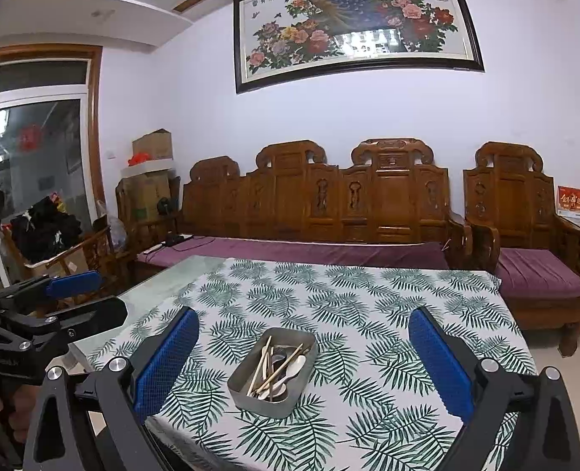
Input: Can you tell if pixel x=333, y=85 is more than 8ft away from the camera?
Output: no
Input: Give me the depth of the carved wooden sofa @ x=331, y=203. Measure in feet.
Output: 5ft
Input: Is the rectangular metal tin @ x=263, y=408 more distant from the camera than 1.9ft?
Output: no
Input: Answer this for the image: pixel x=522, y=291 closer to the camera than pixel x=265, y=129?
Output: yes
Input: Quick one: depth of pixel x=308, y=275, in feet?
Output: 3ft
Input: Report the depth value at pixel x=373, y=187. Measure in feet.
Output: 5ft
